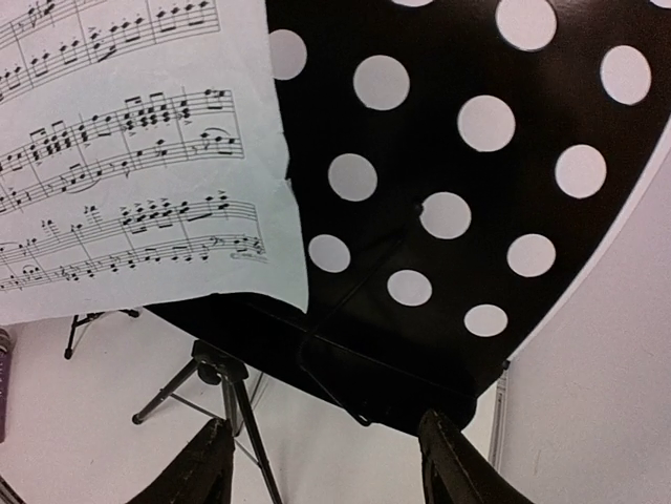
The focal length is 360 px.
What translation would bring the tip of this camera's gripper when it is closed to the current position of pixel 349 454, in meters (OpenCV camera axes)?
(0.038, 0.297, 0.466)

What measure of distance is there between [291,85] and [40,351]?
749 mm

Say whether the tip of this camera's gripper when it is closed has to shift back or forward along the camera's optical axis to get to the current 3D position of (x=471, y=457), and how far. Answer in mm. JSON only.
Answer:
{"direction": "back", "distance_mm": 25}

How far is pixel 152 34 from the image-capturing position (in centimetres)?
8.4

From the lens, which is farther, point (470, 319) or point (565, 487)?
point (565, 487)

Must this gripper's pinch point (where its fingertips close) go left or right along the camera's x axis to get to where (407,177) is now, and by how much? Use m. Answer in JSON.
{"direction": "right", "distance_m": 0.033}

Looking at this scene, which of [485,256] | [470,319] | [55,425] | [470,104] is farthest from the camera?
[55,425]

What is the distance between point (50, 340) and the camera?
0.573 m

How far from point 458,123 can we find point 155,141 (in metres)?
0.107

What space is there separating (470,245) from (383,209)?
0.041 metres

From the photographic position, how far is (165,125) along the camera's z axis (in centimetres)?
10.0

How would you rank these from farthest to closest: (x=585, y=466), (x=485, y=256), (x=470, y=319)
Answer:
1. (x=585, y=466)
2. (x=470, y=319)
3. (x=485, y=256)

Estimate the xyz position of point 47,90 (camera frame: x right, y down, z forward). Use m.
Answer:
(-0.096, -0.055, 0.088)

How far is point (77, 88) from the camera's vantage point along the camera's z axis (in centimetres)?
9.0

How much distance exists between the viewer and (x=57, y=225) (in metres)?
0.113

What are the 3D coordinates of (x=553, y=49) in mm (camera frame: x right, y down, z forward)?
(78, -71, 95)

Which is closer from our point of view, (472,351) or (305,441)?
(472,351)

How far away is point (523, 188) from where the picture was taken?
0.126 m

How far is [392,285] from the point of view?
0.571 ft

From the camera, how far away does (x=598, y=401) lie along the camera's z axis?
1.339 feet

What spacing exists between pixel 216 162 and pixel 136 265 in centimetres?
5.9

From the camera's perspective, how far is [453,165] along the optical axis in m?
0.133

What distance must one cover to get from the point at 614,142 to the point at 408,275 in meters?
0.109

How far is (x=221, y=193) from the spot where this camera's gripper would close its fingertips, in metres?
0.085

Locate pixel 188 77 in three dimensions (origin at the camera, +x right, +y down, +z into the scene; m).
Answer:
(-0.042, -0.052, 0.093)

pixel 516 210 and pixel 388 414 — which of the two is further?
pixel 388 414

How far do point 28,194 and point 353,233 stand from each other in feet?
0.465
